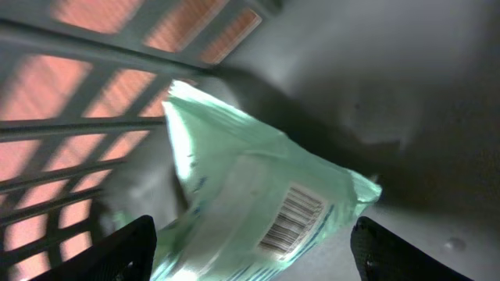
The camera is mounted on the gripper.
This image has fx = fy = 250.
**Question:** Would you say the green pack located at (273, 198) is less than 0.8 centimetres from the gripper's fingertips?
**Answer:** no

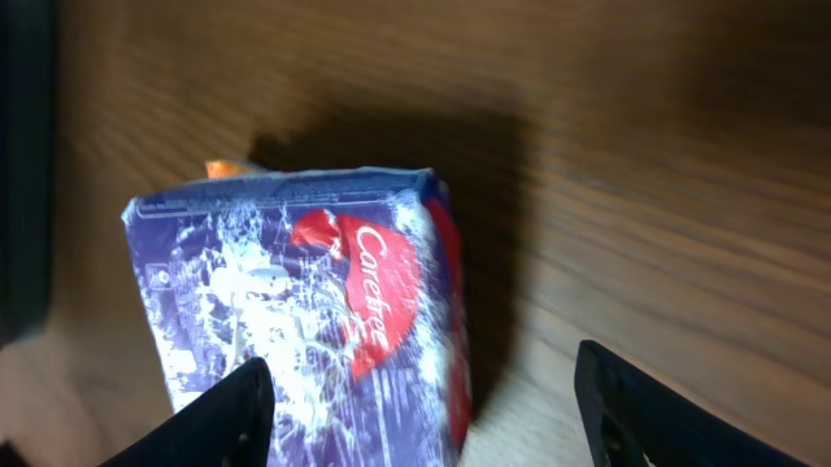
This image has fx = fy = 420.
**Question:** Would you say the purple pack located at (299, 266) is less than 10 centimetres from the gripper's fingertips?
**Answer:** yes

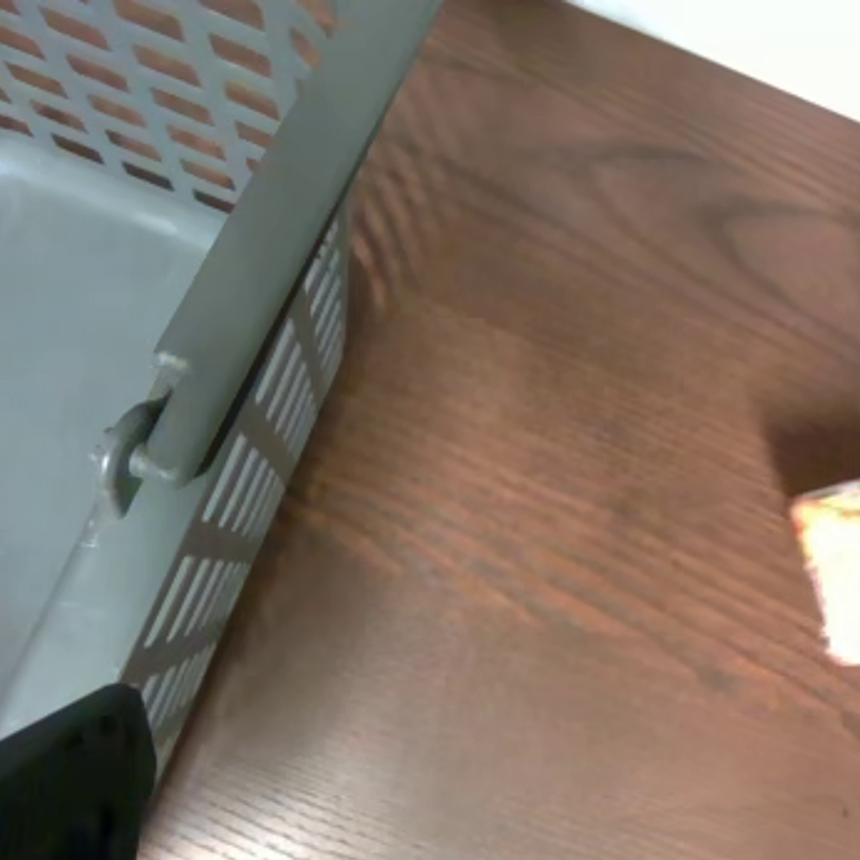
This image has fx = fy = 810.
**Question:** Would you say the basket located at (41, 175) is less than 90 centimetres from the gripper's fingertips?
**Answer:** yes

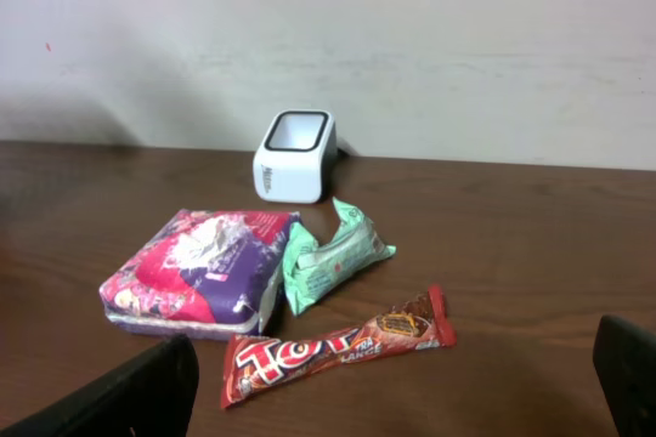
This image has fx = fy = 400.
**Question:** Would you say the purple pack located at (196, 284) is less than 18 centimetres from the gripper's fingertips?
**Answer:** no

